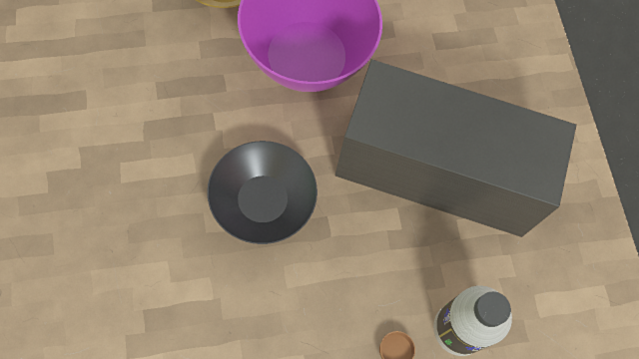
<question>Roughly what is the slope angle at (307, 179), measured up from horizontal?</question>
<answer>43 deg</answer>
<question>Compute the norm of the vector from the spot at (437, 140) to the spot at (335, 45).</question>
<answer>21.6 cm</answer>
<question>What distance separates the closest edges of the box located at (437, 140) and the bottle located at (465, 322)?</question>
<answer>9.1 cm</answer>
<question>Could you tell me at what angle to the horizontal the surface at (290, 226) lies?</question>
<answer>41 deg</answer>
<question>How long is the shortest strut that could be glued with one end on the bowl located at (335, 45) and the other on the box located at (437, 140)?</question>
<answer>0.8 cm</answer>
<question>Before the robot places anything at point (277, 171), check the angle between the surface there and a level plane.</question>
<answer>37 deg</answer>
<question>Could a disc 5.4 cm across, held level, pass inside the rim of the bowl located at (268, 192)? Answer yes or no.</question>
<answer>yes</answer>
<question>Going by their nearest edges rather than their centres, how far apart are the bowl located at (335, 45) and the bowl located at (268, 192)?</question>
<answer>6.2 cm</answer>
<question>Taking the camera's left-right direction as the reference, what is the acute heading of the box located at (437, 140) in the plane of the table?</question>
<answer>18 deg</answer>
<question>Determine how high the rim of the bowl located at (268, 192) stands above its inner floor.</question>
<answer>2.5 cm</answer>
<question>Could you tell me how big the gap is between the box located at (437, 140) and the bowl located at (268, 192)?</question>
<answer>2.7 cm</answer>
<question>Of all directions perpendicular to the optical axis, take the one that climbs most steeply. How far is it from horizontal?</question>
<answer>21 deg</answer>
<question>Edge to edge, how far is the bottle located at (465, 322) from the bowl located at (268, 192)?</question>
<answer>16.5 cm</answer>
